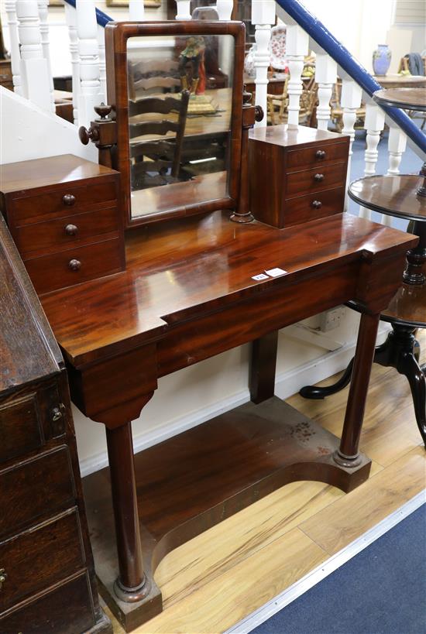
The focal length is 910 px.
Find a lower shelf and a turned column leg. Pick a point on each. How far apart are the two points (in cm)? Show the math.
Lower shelf: pixel (208, 484), depth ~ 293.9 cm
Turned column leg: pixel (126, 515), depth ~ 242.5 cm
Gap across the image ~ 21.7 cm
Depth gap = 293.9 - 242.5 = 51.4 cm
Distance = sqrt(gap across the image**2 + depth gap**2) = sqrt(21.7**2 + 51.4**2) = 55.8 cm
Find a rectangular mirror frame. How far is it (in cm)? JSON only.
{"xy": [122, 107], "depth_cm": 235.7}
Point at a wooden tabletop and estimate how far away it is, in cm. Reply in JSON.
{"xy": [200, 276], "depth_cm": 238.9}
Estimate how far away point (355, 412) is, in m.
2.973
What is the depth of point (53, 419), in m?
2.097
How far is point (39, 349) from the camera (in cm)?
203.3
